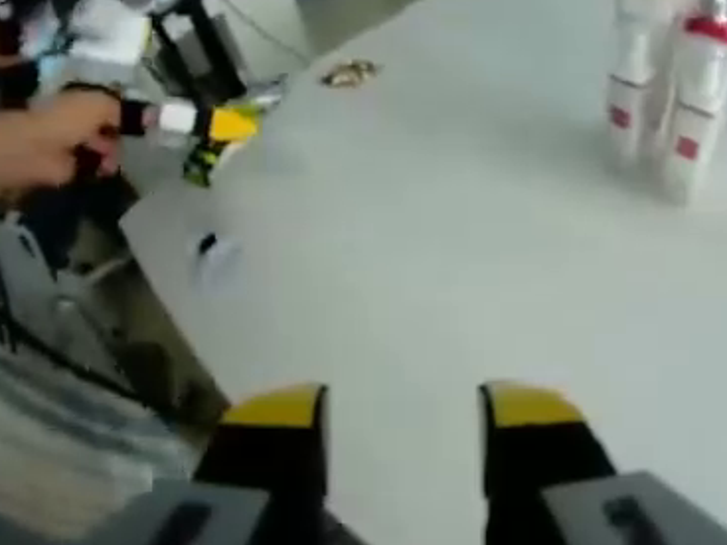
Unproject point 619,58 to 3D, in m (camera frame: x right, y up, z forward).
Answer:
(0.164, 0.133, 0.201)

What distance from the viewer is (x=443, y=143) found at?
13.89 inches

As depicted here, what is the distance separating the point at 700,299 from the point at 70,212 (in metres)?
1.54

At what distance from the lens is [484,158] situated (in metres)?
0.33

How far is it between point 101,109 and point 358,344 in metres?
0.27

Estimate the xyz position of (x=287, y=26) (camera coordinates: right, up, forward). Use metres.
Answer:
(-0.406, 1.193, 1.764)

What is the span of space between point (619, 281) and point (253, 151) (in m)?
0.38

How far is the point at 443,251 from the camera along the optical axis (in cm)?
28.3

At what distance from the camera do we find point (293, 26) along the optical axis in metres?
1.78

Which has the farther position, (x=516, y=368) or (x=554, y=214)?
(x=554, y=214)

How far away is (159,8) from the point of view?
403 millimetres

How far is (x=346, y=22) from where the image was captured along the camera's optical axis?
2438mm

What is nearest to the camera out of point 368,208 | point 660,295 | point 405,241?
point 660,295

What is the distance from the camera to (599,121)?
0.31m

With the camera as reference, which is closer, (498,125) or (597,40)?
(498,125)

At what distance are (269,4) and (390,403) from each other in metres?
1.99

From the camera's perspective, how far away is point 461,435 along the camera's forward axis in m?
0.21

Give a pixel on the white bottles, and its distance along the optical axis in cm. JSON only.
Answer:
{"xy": [698, 105], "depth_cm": 16.9}
